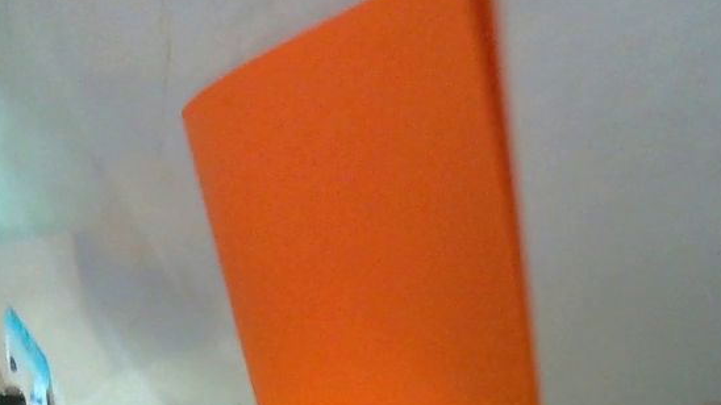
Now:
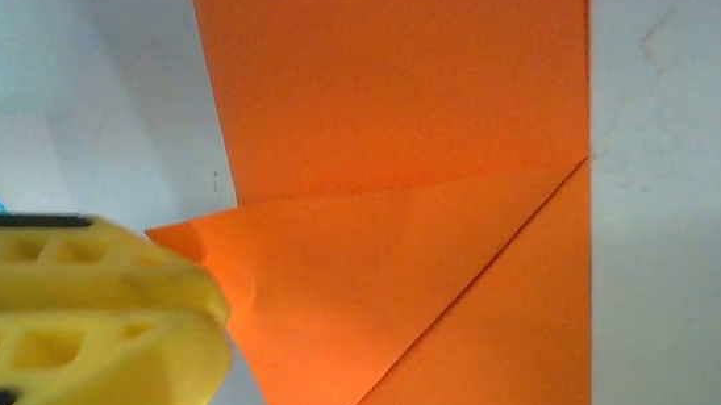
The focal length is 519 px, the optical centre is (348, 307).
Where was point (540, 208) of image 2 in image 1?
out of view
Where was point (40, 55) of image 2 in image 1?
[80, 241]
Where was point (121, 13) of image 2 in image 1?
[161, 252]
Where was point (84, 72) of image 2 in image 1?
[122, 273]
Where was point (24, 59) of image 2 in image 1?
[64, 236]
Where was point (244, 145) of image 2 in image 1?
[266, 394]
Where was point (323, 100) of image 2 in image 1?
[336, 398]
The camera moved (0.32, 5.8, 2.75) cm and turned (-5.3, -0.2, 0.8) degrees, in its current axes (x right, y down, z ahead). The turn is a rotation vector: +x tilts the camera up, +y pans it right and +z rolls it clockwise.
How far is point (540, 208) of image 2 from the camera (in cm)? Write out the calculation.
Same point in image 1: out of view, so can't triangulate
Depth by eye: about 8.8 cm
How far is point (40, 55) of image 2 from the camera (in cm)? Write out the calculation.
Same point in image 1: (80, 241)
Lens distortion: small
Without the rotation = (80, 241) rotated by (5.3, 0.2, -0.8) degrees = (77, 195)
Shift in y = 195 - 55 = 140 px
Pixels from centre = 195 - 307 = -112 px
Depth = (focal length * move down - pixels from centre * move ahead) / shift = (519 * 5.8 - (-112) * 2.75) / 140 = (3010.2 - (-308)) / 140 = 3318.2 / 140 = 23.7 cm
